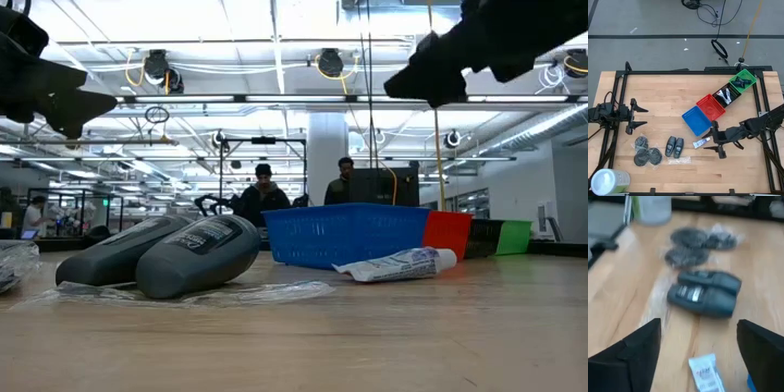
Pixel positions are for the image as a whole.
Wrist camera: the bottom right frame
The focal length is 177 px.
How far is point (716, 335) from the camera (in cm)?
26.2
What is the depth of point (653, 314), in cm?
28.4
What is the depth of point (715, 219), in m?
0.52
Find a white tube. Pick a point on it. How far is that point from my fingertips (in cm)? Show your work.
Where the fingertips would meet: pixel (697, 324), depth ≈ 10.9 cm
White tube: pixel (704, 371), depth ≈ 21.7 cm
Forward = object depth - fingertip depth = 21.7 - 10.9 = 10.8 cm
Right of the fingertips ≈ 1.9 cm
Down from the fingertips ≈ 7.7 cm
Total distance = √(forward² + right² + down²) = √(10.8² + 1.9² + 7.7²) = 13.4 cm
